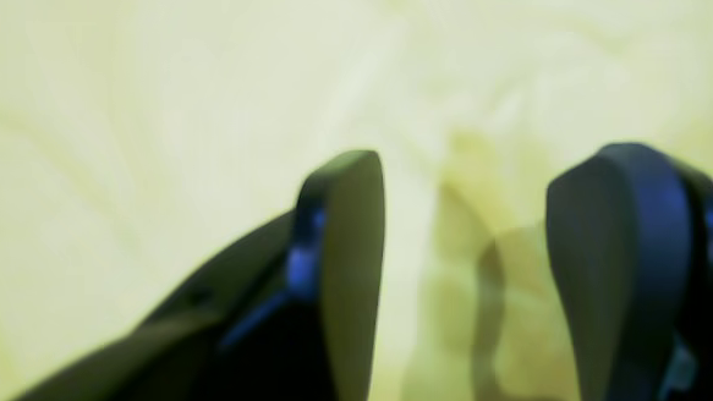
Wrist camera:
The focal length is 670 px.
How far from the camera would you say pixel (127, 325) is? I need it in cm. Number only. 16
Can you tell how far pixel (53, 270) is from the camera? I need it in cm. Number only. 16
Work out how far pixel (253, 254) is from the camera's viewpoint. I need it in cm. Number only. 9
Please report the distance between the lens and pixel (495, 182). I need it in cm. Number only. 14
